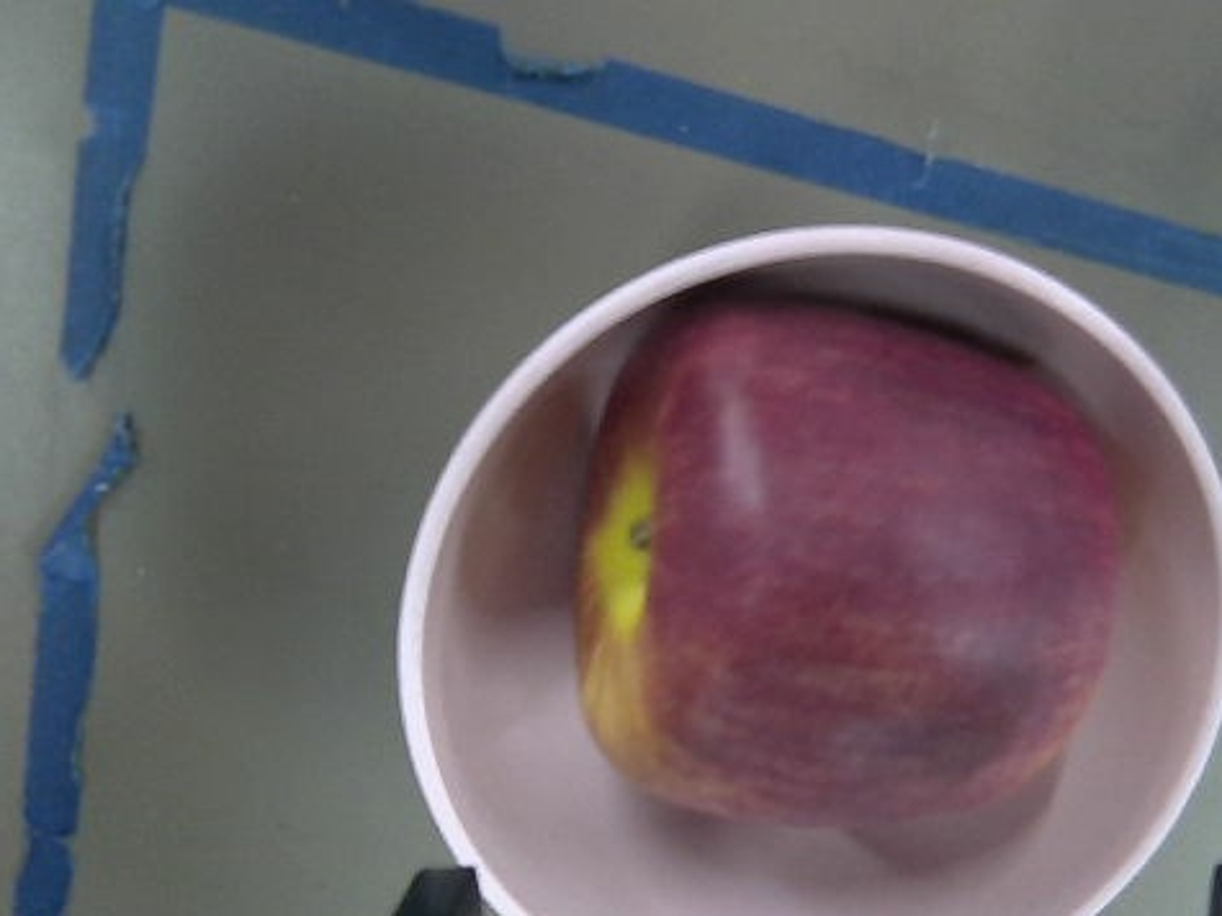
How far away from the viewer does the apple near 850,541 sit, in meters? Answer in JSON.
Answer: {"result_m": 0.149}
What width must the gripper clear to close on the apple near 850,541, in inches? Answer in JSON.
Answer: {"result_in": 2.9}
